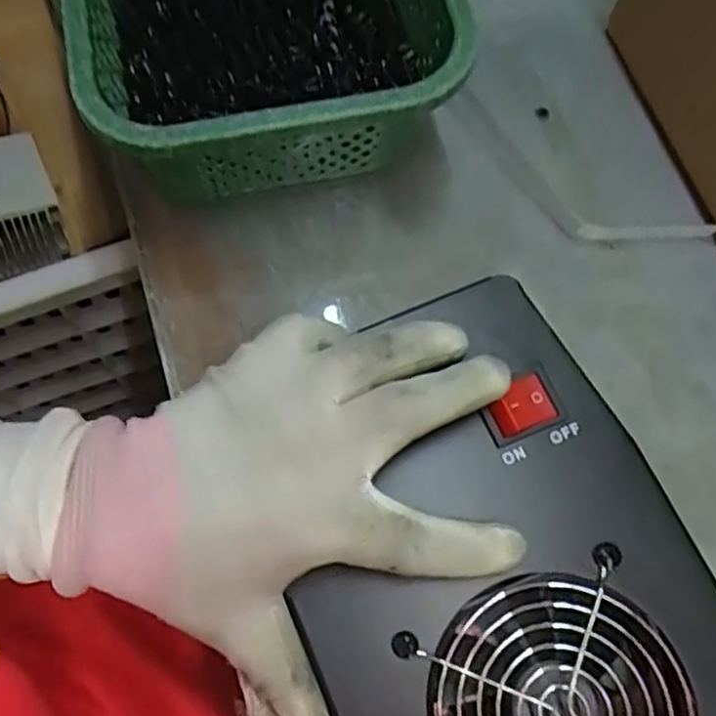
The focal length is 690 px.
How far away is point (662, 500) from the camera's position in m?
0.281

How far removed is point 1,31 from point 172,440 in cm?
47.1

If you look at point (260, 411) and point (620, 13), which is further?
point (620, 13)

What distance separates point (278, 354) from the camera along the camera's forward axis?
0.261 meters

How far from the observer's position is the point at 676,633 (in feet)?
0.837

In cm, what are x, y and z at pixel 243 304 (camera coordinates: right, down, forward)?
(-5.5, -2.5, 32.6)

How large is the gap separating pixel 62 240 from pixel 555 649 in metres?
0.366

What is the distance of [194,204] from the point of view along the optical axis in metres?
0.348

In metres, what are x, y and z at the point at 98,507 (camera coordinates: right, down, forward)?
(-0.093, 0.054, 0.236)

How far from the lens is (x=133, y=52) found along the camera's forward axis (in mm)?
333

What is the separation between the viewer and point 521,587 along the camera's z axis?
0.839 feet

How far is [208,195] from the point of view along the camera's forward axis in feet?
1.105

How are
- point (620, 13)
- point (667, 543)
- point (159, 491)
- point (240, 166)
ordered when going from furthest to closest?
point (620, 13)
point (240, 166)
point (667, 543)
point (159, 491)

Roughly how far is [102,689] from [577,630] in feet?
0.901

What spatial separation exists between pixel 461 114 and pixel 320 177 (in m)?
0.077

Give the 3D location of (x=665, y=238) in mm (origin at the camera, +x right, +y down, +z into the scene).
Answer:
(148, -57, 348)

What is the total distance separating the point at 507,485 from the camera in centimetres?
27.1

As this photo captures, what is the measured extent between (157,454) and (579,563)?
0.163 m

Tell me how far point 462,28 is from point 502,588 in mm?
225

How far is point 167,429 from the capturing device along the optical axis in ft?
0.832

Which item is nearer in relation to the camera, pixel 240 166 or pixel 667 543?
pixel 667 543

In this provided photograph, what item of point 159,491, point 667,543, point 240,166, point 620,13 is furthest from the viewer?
point 620,13

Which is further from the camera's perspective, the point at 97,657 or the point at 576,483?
the point at 97,657
